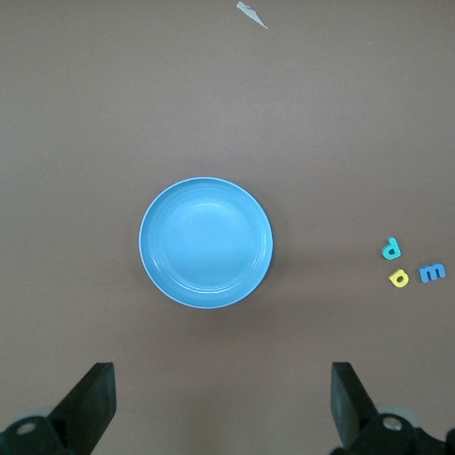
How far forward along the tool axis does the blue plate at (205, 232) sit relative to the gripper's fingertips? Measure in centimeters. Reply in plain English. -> Roughly 40 cm ahead of the tips.
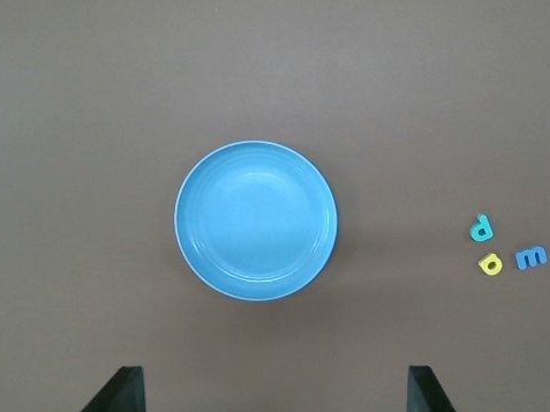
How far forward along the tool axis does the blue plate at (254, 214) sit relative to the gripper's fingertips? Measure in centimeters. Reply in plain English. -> Roughly 40 cm ahead of the tips.
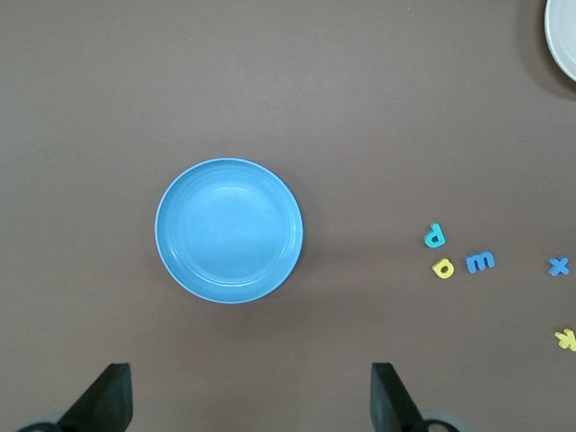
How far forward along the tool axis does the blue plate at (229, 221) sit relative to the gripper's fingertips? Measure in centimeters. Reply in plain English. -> Roughly 40 cm ahead of the tips.
